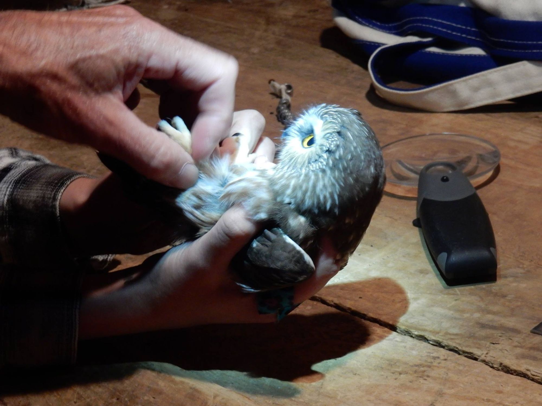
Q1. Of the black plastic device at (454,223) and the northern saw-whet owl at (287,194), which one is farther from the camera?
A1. black plastic device

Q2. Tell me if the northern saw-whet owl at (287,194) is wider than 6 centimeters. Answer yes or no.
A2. yes

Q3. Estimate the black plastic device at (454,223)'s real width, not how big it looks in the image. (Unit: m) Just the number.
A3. 0.049

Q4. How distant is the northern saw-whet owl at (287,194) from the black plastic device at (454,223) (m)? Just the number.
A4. 0.180

